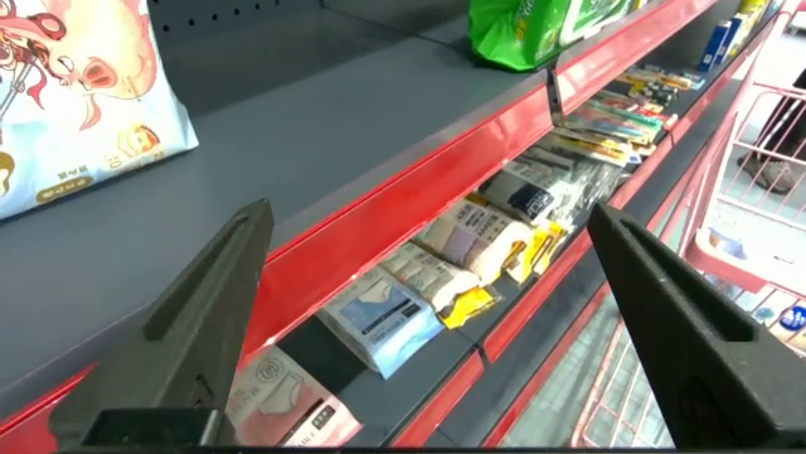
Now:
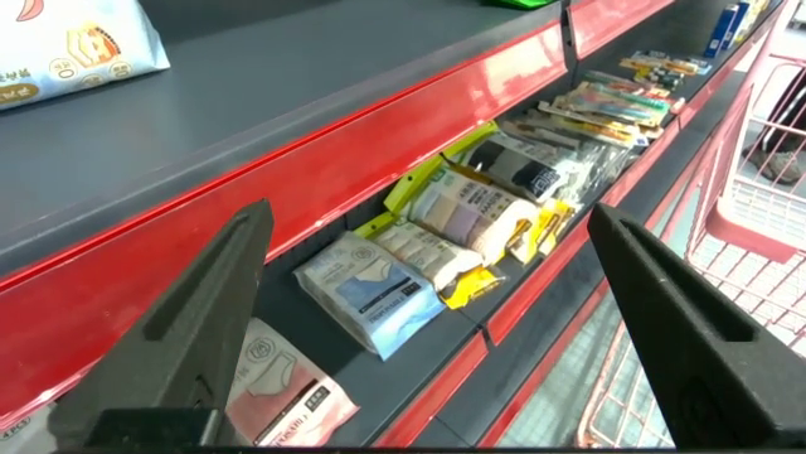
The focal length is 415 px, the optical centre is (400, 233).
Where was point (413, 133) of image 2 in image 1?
[412, 205]
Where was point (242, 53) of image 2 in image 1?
[261, 128]
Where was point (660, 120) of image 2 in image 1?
[653, 137]
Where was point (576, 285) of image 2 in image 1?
[572, 296]
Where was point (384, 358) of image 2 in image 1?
[386, 377]
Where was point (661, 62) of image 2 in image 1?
[656, 76]
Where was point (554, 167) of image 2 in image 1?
[548, 189]
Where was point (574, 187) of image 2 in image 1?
[568, 207]
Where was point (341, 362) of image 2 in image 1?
[345, 381]
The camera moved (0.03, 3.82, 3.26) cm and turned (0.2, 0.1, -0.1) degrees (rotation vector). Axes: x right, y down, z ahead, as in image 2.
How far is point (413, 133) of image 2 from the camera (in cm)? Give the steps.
Match in image 1: (412, 205)
Lens distortion: small
With the camera's turn undone = (412, 205) rotated by (-0.2, -0.1, 0.1) degrees = (411, 206)
Parallax in y = 206 − 133 = 73 px
Pixels from centre = 206 − 233 = -27 px
Depth = (focal length × move down − pixels from centre × move ahead) ÷ parallax = (415 × 3.82 − (-27) × 3.26) ÷ 73 = (1585.3 − (-88.02)) ÷ 73 = 1673.32 ÷ 73 = 22.9 cm
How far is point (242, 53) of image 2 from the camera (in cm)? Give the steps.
Match in image 1: (261, 128)
Lens distortion: small
With the camera's turn undone = (261, 128) rotated by (-0.2, -0.1, 0.1) degrees = (260, 129)
Parallax in y = 129 − 53 = 76 px
Pixels from centre = 129 − 233 = -104 px
Depth = (focal length × move down − pixels from centre × move ahead) ÷ parallax = (415 × 3.82 − (-104) × 3.26) ÷ 76 = (1585.3 − (-339.04)) ÷ 76 = 1924.34 ÷ 76 = 25.3 cm
